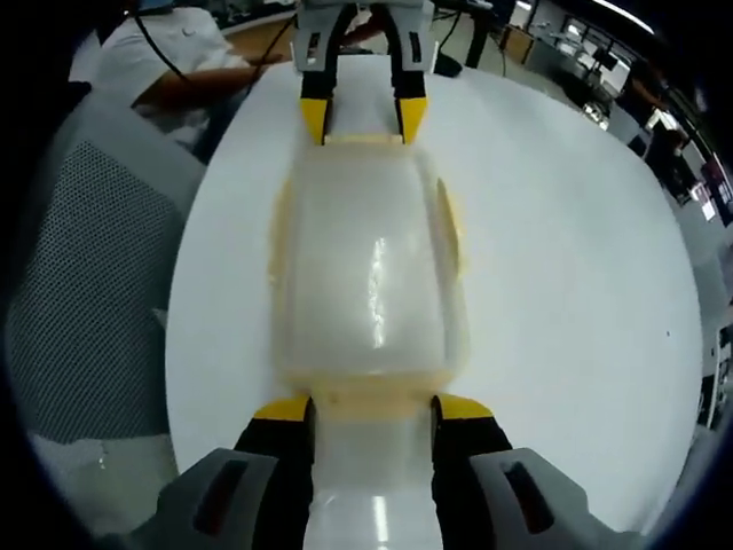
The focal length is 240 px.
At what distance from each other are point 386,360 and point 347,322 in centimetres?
3.1

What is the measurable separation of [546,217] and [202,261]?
29.1cm

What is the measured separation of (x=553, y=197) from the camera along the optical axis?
18.4 centimetres

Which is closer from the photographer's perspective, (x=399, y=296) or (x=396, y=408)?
(x=396, y=408)

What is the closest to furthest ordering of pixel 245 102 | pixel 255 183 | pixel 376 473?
pixel 376 473
pixel 255 183
pixel 245 102

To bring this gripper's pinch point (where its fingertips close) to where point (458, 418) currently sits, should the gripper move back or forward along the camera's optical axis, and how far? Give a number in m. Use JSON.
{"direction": "back", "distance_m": 0.047}

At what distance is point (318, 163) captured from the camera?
17.8 centimetres

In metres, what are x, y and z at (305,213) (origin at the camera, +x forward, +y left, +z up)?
(0.162, 0.046, 0.049)

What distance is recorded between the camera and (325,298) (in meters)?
0.144

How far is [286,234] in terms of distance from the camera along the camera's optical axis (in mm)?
156

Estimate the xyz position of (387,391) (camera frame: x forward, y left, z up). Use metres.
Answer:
(0.128, -0.010, -0.061)

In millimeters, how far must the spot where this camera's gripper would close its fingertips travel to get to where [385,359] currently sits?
14

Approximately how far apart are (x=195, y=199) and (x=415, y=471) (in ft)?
0.878

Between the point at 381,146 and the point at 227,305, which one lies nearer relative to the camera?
the point at 227,305

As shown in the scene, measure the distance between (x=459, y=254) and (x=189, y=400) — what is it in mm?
211

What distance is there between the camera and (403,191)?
171 mm

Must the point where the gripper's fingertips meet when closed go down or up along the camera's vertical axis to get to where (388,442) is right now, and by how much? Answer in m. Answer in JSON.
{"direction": "down", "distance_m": 0.036}

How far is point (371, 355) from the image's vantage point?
134 mm

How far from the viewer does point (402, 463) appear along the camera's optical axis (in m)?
0.114

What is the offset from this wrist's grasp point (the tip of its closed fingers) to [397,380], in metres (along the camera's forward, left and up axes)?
(0.002, -0.004, 0.000)

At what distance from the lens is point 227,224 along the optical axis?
15.8 cm

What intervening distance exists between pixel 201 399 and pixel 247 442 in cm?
9.3

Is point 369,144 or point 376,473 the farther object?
point 369,144

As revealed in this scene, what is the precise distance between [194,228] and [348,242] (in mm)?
131

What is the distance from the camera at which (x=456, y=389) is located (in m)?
0.129

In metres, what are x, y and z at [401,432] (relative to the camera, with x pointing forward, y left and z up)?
(0.120, -0.018, -0.086)

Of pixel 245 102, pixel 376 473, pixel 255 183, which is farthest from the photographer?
pixel 245 102
